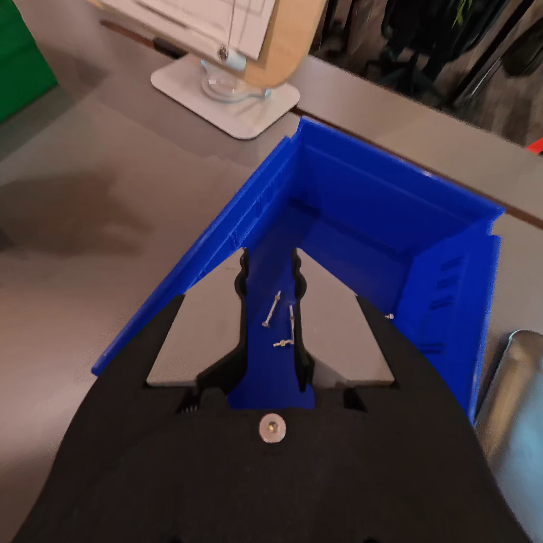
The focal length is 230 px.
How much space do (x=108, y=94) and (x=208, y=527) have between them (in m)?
0.540

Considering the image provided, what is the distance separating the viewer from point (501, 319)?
0.278m

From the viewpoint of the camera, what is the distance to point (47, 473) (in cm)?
19.0

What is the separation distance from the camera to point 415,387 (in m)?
0.062

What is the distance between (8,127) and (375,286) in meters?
0.558

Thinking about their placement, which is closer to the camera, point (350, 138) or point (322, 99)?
point (350, 138)

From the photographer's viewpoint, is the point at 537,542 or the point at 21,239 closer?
the point at 537,542

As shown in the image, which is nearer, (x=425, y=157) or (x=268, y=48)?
(x=268, y=48)

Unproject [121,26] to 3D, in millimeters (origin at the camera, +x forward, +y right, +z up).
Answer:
(451, -297, 485)

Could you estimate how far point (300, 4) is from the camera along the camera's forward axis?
0.689 ft

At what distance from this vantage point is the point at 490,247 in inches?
7.67

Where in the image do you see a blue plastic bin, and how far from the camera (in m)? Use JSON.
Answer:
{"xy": [382, 182], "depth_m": 0.244}

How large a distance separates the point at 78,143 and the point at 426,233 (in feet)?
1.587

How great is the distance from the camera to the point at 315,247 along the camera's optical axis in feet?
0.959

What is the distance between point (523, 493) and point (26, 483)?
0.434 metres

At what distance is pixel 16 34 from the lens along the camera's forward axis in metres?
0.306

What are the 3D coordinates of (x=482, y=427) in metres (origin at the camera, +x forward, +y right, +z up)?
(0.225, 0.209, -0.155)

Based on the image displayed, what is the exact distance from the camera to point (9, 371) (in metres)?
0.216

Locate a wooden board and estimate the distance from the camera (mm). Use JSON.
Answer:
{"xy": [288, 44], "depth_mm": 228}
